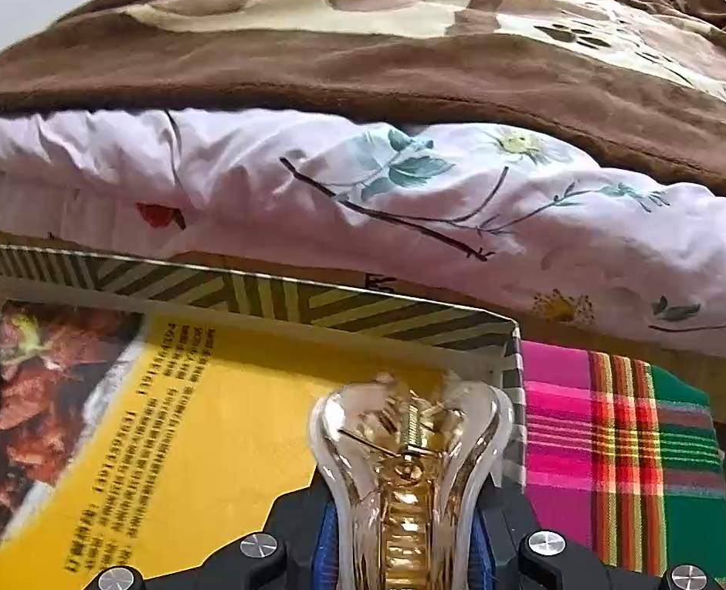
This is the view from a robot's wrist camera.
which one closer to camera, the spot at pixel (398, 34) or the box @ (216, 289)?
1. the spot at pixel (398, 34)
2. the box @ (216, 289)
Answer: 2
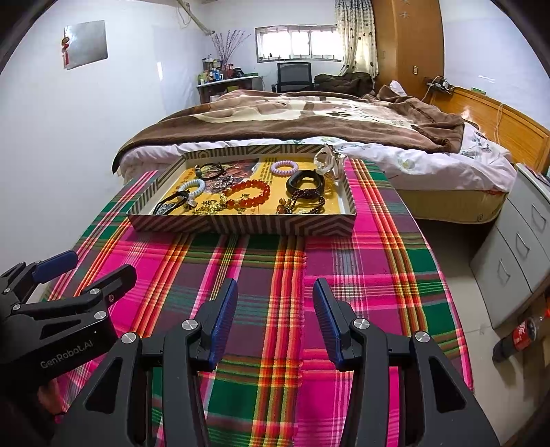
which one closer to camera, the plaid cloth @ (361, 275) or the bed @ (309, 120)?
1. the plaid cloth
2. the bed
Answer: 1
